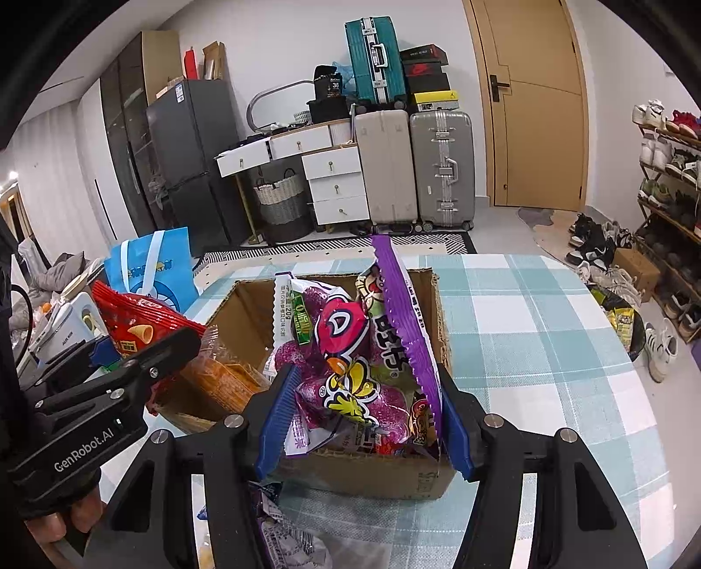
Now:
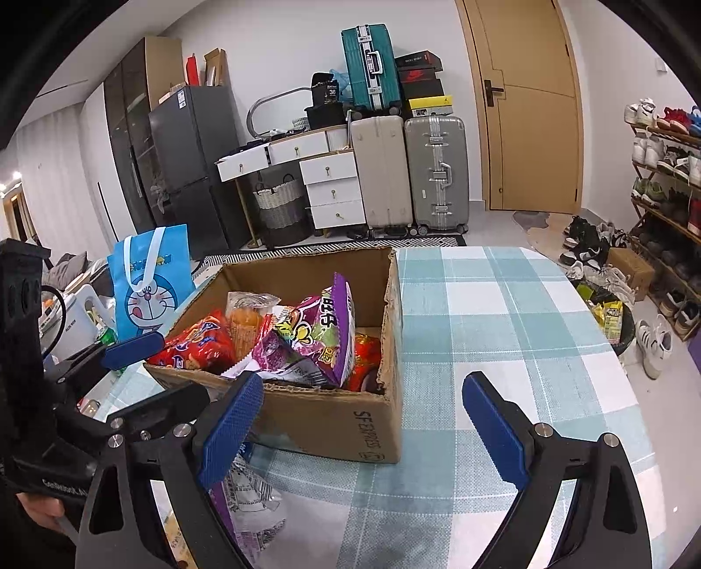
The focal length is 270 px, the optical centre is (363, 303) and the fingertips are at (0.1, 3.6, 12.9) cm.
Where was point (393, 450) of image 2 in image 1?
[442, 491]
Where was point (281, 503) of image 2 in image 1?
[326, 553]
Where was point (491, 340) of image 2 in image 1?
[523, 362]
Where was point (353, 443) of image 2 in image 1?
[401, 489]
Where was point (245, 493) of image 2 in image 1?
[285, 540]
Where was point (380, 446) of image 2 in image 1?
[430, 490]
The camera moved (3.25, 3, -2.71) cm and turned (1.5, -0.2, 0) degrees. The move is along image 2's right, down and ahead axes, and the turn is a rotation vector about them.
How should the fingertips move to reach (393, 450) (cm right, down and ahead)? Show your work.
In image 1: (442, 491)
Lens distortion: too large to triangulate
Estimated depth ≈ 16.8 cm
Right of the camera ≈ 2.1 cm
Down from the camera ≈ 10.3 cm
Offset = (right, down, depth) - fingertips = (2.1, 10.3, 16.8) - (0.1, 3.6, 12.9) = (2.0, 6.7, 3.9) cm
Is that point where the fingertips would close? no
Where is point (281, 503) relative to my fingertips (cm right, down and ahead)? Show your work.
In image 1: (326, 553)
Lens distortion: too large to triangulate
Estimated depth ≈ 14.2 cm
Right of the camera ≈ -5.7 cm
Down from the camera ≈ 13.9 cm
Offset = (right, down, depth) - fingertips = (-5.7, 13.9, 14.2) - (0.1, 3.6, 12.9) = (-5.8, 10.3, 1.3) cm
Is that point where the fingertips would close? no
